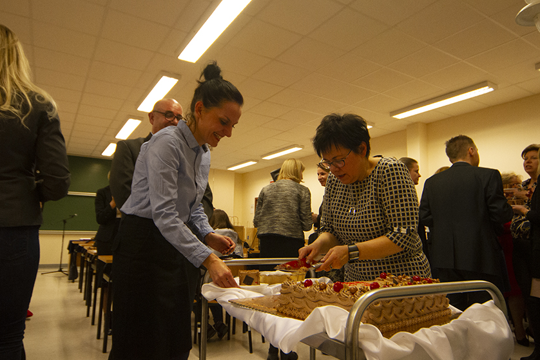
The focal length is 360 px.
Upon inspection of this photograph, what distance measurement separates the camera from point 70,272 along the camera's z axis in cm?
694

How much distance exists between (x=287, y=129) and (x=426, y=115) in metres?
2.56

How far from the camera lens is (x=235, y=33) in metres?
3.75

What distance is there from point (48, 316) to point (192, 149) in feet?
12.1

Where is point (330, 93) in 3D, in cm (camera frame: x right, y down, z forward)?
(89, -128, 531)

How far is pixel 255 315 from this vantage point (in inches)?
38.8

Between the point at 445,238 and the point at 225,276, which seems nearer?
the point at 225,276

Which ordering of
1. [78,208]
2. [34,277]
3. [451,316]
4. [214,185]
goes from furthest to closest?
1. [214,185]
2. [78,208]
3. [34,277]
4. [451,316]

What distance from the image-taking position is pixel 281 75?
4.74 metres

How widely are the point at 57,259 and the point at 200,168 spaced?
9.75m

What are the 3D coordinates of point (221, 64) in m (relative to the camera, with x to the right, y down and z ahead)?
(-0.59, -1.42, 4.42)

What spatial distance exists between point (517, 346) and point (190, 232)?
124 inches

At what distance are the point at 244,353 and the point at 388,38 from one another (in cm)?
336

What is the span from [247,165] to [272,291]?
32.2 feet

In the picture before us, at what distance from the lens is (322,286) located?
1.01 m

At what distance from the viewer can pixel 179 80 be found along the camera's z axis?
490cm

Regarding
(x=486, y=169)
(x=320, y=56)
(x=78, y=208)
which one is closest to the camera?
(x=486, y=169)

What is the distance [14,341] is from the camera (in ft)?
4.11

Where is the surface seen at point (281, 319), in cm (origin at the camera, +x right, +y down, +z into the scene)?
(3, 34, 87)

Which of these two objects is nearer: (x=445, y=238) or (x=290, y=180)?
(x=445, y=238)

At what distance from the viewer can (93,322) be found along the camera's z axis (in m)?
3.63

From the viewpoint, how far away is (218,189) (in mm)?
12008

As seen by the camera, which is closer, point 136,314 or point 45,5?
point 136,314
